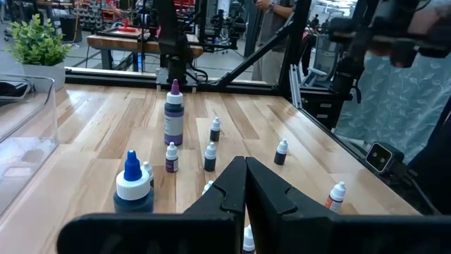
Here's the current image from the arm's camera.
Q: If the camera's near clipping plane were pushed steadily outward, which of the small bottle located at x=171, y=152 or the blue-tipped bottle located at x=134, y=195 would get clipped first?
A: the blue-tipped bottle
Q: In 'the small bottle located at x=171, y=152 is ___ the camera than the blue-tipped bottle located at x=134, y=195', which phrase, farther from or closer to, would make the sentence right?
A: farther from
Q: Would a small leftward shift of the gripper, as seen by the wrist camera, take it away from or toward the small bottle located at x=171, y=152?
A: toward
